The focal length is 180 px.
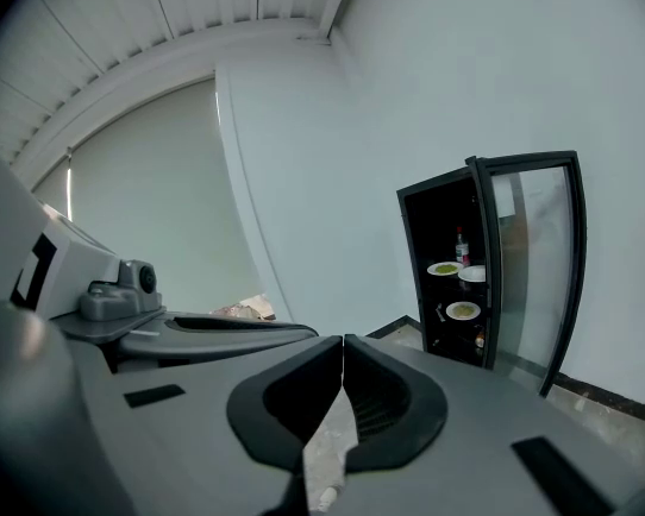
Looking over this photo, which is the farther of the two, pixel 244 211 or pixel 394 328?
pixel 394 328

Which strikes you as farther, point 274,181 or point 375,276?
point 375,276

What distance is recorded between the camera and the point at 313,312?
1.241m

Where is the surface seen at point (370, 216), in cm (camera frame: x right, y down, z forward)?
(34.9, -29.9, 125.2)

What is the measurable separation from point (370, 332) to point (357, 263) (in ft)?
1.930

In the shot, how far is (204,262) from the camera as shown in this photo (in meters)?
1.151

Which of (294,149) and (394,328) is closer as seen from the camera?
(294,149)

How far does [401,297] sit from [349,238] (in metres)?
0.685

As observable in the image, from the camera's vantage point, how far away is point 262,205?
1.091m

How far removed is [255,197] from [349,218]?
636 mm

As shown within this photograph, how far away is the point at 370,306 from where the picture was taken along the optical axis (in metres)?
1.335

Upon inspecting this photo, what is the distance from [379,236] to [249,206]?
3.017ft

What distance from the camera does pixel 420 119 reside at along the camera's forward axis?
0.734 m

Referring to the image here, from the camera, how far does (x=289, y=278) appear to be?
1.179 metres

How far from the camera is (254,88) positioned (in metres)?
0.959

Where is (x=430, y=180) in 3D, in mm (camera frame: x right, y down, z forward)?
(358, -262, 506)

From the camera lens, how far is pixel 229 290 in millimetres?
1210
